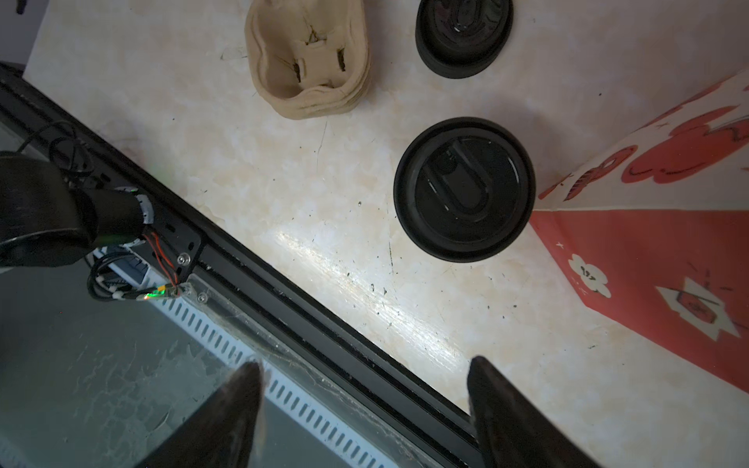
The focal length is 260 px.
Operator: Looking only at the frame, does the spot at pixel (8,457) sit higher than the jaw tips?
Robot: no
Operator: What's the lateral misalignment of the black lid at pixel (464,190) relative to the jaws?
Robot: right: 6.3 centimetres
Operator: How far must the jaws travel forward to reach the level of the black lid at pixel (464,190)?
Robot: 8.8 centimetres
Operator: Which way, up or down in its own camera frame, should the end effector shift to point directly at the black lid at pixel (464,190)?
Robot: up
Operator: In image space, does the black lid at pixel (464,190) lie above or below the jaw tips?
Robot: above
